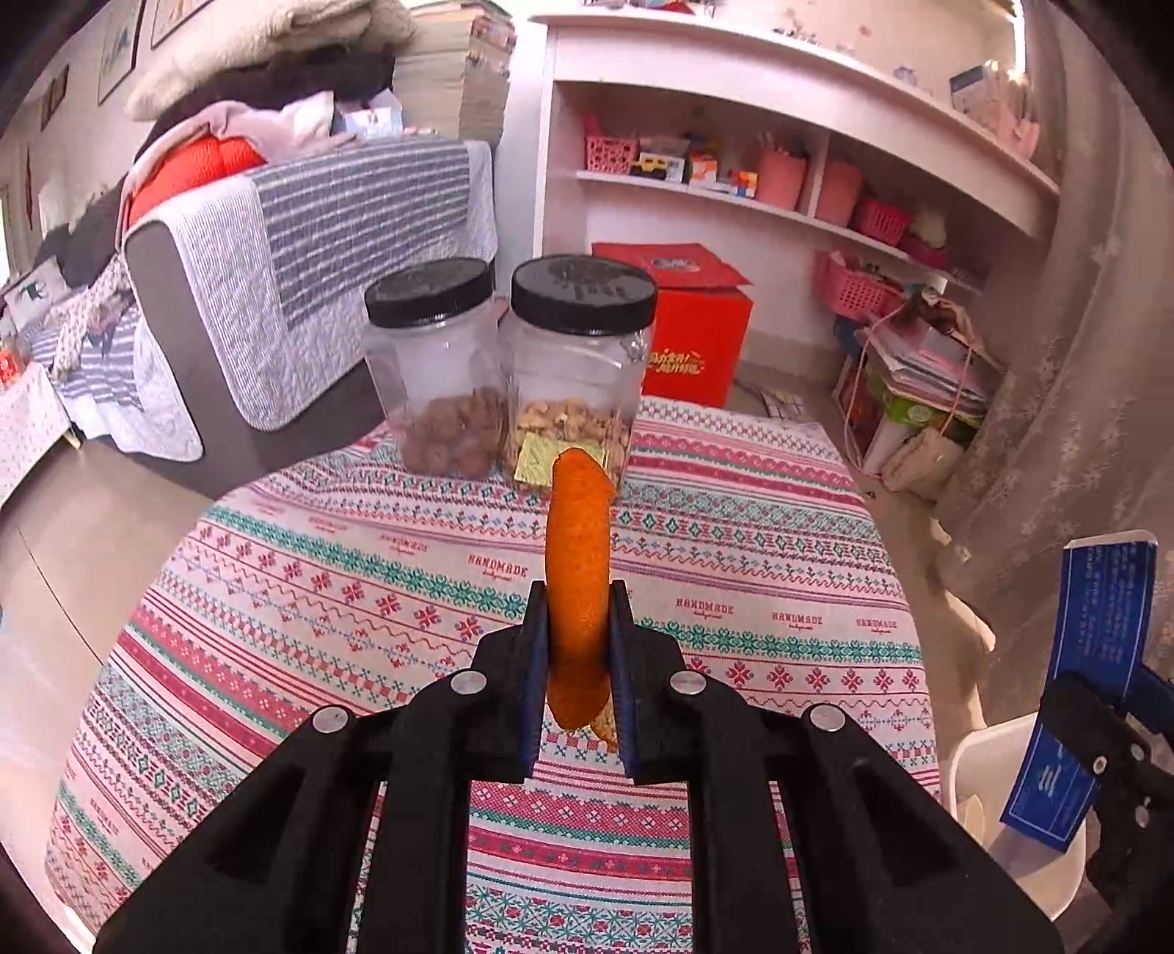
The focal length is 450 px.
Which direction, right or left, gets the striped patterned cloth located at (344, 577) over to the orange scrap?
Options: left | right
right

To reach the red box located at (703, 312), which way would the striped patterned cloth located at (344, 577) need to slide across the image, right or left?
Options: right | left
right

hey, quick one: if someone slid the orange scrap over to the red box located at (703, 312), would it be getting closer to the camera or farther from it?
Options: farther | closer
farther

